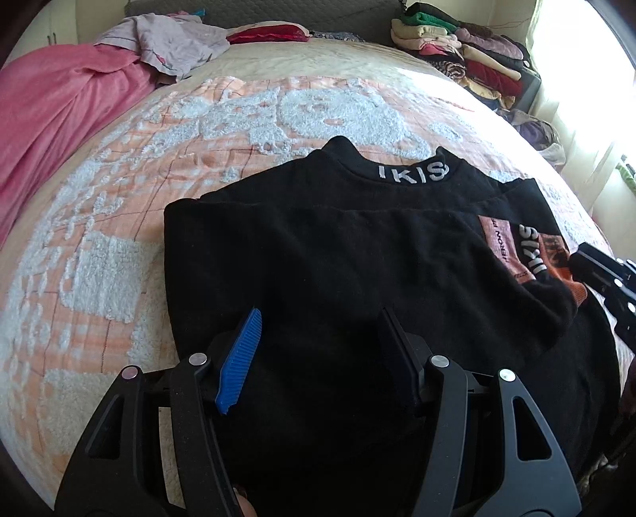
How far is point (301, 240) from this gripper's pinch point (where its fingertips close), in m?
0.043

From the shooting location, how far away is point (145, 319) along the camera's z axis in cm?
12.1

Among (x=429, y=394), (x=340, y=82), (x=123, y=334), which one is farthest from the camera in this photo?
(x=340, y=82)

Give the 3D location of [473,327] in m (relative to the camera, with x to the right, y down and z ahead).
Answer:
(0.089, 0.042, 0.115)

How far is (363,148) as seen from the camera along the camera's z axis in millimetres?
247

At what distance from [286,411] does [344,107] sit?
1.217 ft

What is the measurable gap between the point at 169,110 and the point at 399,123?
0.349 m

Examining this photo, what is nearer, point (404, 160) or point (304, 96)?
point (404, 160)

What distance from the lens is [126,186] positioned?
7.33 inches

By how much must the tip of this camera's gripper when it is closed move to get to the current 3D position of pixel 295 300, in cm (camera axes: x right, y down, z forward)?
(-1.0, -1.2, -1.3)

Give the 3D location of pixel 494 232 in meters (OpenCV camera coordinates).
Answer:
(0.149, -0.017, 0.166)

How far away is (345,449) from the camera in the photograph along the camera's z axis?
0.273ft

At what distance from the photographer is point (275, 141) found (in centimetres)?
23.9

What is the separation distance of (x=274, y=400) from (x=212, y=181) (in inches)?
7.04

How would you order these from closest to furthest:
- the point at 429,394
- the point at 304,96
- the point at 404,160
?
the point at 429,394, the point at 404,160, the point at 304,96

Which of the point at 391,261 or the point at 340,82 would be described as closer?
the point at 391,261

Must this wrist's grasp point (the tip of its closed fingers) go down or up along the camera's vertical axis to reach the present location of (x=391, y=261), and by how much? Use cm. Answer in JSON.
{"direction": "up", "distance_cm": 3.0}

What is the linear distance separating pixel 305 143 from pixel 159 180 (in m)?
0.154

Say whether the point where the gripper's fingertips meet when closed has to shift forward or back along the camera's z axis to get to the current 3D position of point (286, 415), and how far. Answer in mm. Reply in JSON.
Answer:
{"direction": "back", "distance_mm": 40}

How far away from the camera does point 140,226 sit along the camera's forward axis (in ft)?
0.524

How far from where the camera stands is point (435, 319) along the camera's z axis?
12.0cm

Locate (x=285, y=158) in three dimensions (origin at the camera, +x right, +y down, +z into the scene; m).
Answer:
(-0.031, -0.091, 0.220)

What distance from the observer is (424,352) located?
79 millimetres

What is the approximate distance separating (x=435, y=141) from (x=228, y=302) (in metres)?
0.329

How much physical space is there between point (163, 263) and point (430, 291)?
0.173m

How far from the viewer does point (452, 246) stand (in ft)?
0.472

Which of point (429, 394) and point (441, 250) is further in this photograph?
point (441, 250)
